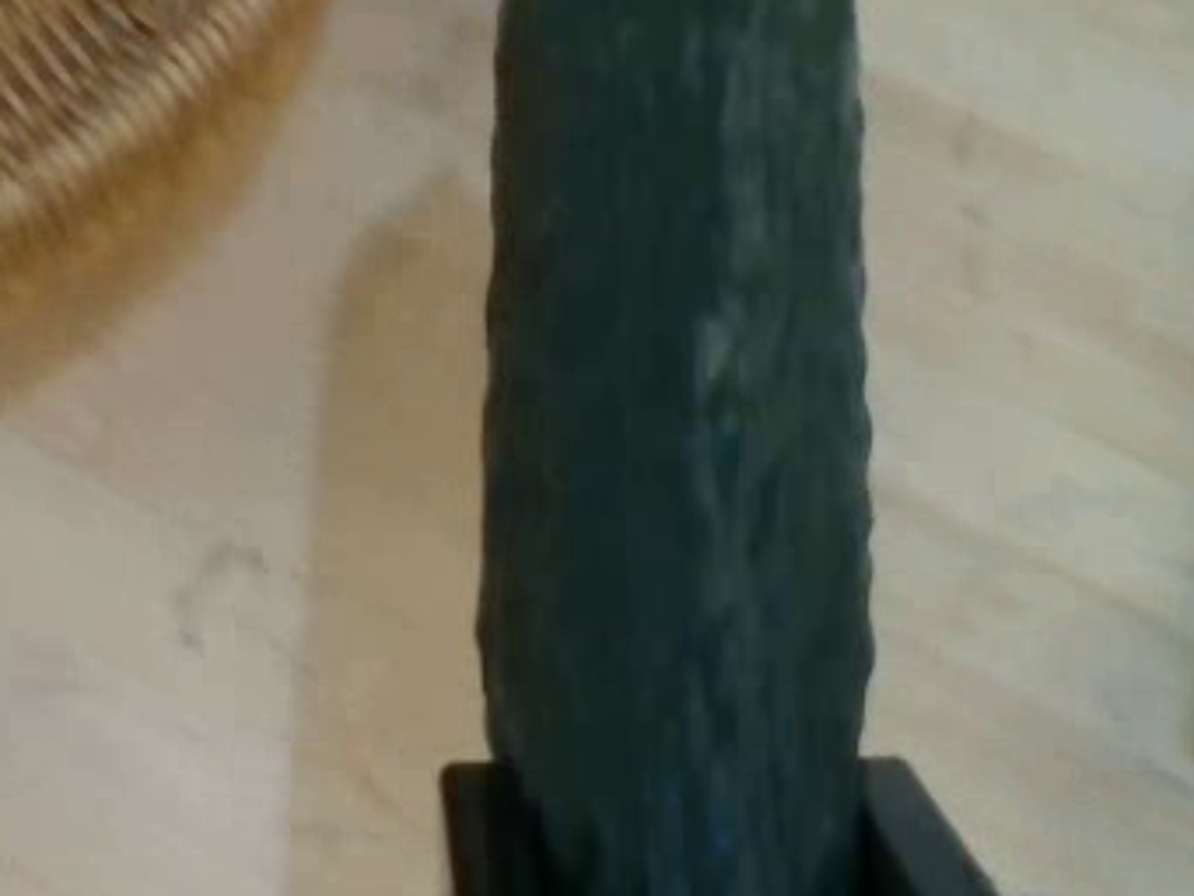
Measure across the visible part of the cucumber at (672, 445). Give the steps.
Real size ≈ 3.1 cm
Edge pixels: (487, 450), (865, 441)
Apparent size = √((865 - 487)² + (450 - 441)²) = 378 px
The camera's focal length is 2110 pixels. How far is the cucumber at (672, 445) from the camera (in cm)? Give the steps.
Depth = focal length · real size / apparent size = 2110 · 3.1 / 378 = 17.3 cm
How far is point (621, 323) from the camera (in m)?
0.172
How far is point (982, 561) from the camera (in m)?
0.356
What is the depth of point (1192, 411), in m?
0.362
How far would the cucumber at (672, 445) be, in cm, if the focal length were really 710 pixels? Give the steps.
Depth = focal length · real size / apparent size = 710 · 3.1 / 378 = 5.8 cm
